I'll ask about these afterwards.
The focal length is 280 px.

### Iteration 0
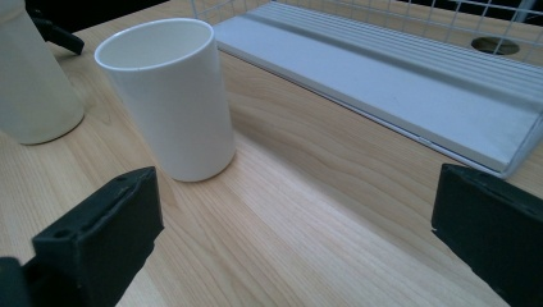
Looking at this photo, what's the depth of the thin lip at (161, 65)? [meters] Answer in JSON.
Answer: {"answer_m": 0.144}

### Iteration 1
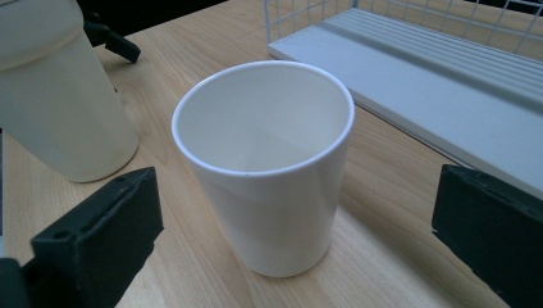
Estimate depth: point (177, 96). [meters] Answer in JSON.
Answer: {"answer_m": 0.311}
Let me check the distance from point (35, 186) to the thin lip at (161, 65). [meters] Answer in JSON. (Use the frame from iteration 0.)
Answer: {"answer_m": 0.184}
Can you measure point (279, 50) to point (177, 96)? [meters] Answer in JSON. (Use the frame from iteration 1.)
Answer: {"answer_m": 0.130}
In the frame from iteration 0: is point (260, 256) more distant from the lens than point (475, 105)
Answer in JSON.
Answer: {"answer": false}
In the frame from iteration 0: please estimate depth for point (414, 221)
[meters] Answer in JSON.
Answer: {"answer_m": 0.185}
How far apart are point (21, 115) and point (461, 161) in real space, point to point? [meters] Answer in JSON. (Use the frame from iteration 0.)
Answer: {"answer_m": 0.378}
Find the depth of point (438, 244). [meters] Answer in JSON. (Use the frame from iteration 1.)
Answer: {"answer_m": 0.170}
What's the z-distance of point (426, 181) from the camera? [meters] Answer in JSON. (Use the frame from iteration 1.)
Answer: {"answer_m": 0.201}
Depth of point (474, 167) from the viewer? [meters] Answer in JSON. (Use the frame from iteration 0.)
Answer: {"answer_m": 0.208}
